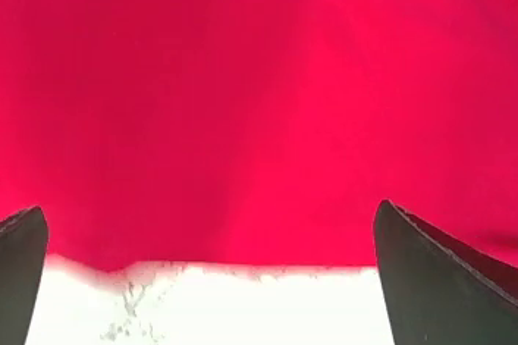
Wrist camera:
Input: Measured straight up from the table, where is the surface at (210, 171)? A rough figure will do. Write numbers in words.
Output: zero centimetres
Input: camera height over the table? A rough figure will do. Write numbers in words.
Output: thirty-five centimetres
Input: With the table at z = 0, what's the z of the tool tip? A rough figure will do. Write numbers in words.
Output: twenty-one centimetres
